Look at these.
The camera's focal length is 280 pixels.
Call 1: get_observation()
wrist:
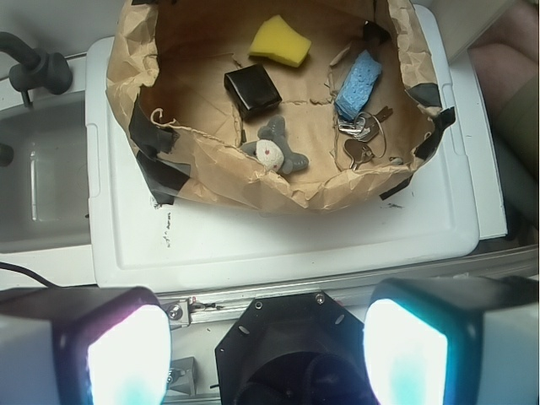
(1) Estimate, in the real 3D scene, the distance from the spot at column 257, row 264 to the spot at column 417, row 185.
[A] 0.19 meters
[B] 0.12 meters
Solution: [A] 0.19 meters
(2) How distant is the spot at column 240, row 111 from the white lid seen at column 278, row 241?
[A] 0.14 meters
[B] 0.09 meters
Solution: [A] 0.14 meters
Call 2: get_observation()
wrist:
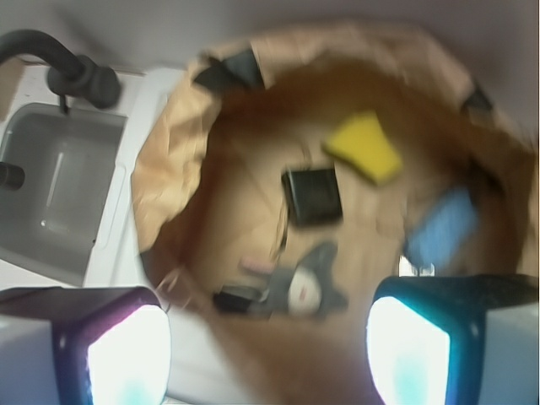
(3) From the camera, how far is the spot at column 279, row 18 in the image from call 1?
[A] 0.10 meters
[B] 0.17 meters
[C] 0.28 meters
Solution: [C] 0.28 meters
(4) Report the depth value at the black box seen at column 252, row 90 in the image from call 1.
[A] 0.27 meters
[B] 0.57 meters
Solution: [A] 0.27 meters
